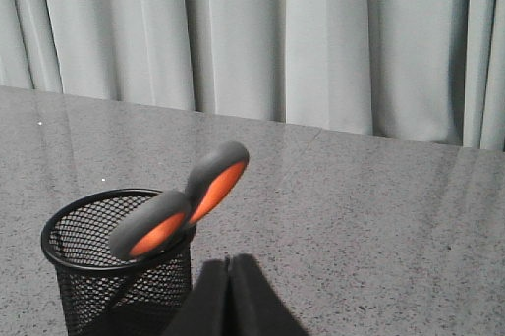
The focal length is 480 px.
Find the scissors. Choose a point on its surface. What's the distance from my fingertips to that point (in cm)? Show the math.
Where the fingertips would meet: at (234, 293), depth ≈ 11.7 cm
Scissors: at (141, 236), depth ≈ 20.2 cm
Forward = object depth - fingertip depth = 20.2 - 11.7 = 8.5 cm
Right of the fingertips ≈ -3.8 cm
Down from the fingertips ≈ -0.1 cm
Total distance = √(forward² + right² + down²) = √(8.5² + (-3.8)² + (-0.1)²) = 9.3 cm
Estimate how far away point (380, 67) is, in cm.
66.7
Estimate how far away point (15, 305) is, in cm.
36.6
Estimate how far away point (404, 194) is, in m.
0.511
